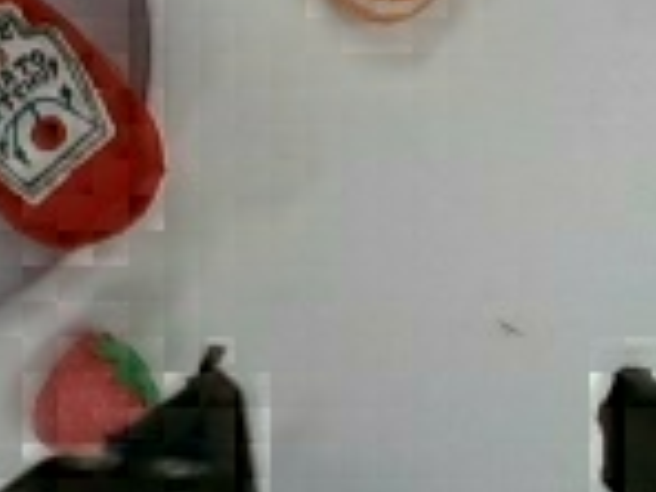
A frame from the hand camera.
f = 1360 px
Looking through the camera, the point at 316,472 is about 0.571 m away.
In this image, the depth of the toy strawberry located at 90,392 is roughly 0.537 m.
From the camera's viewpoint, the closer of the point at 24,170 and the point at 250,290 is the point at 24,170.
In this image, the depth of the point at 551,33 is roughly 0.585 m.
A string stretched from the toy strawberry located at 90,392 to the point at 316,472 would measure 0.101 m.
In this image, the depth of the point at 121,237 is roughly 0.551 m.
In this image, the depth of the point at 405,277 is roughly 0.575 m.
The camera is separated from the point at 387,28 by 0.567 m.
